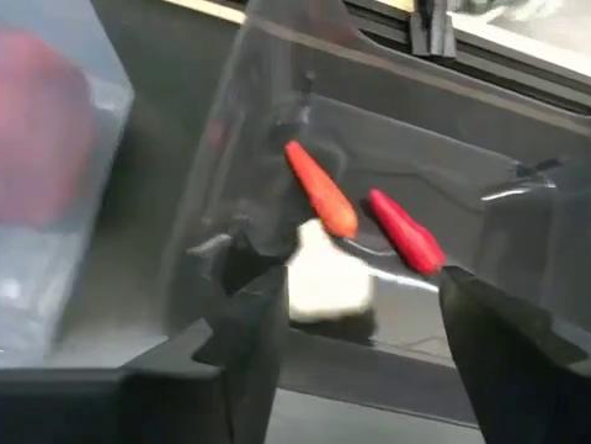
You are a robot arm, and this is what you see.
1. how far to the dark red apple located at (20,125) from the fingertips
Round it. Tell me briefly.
Right now, the dark red apple located at (20,125) is 0.14 metres from the gripper tips.
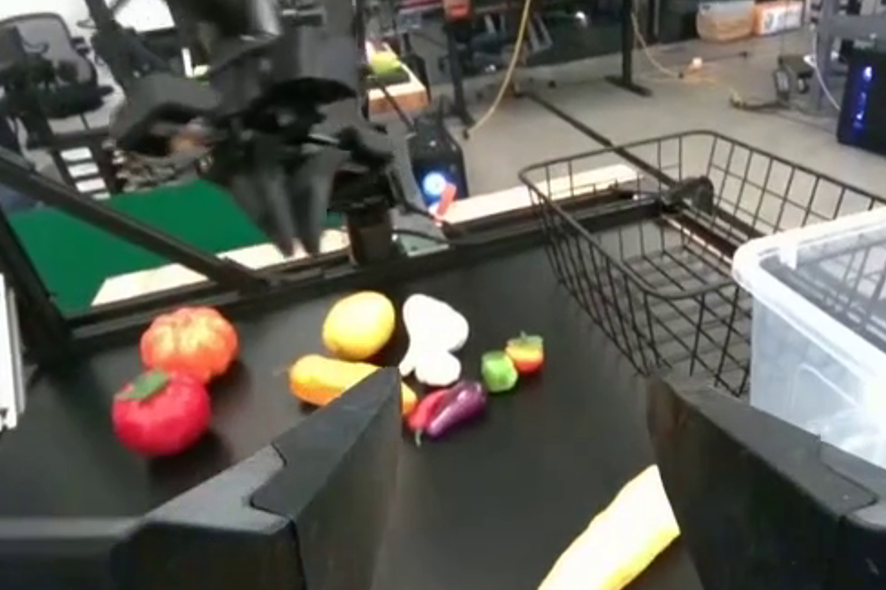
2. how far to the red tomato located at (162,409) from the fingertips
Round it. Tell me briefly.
Right now, the red tomato located at (162,409) is 0.43 metres from the gripper tips.
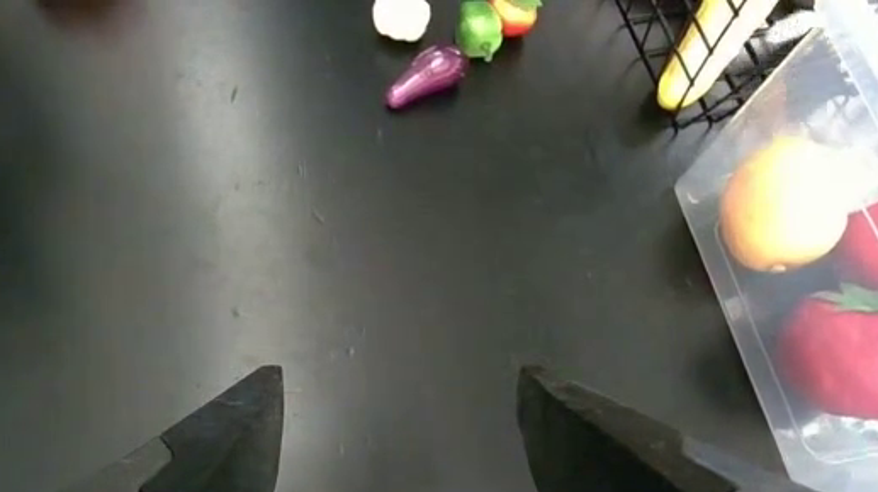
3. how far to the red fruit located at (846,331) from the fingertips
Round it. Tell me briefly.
Right now, the red fruit located at (846,331) is 0.24 metres from the gripper tips.
